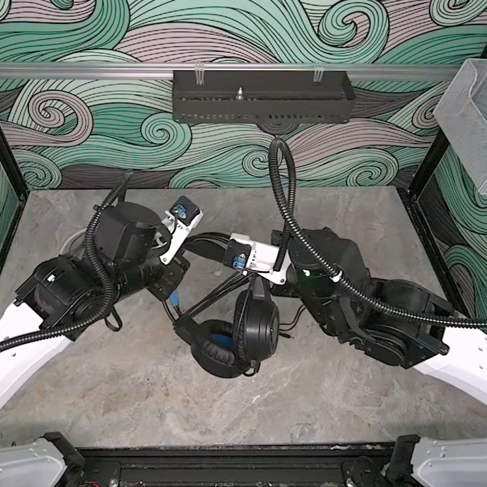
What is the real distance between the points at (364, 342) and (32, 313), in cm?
35.0
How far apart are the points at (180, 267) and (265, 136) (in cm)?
70.5
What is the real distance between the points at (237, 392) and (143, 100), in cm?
74.2
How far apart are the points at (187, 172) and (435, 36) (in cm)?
70.1
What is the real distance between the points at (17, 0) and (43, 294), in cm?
73.3
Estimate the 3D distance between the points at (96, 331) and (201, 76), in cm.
64.1
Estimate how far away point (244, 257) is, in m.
0.535
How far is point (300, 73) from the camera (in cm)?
98.0
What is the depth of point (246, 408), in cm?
84.0
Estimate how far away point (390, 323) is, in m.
0.418
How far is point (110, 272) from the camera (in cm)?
47.3
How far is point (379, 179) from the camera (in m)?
1.273
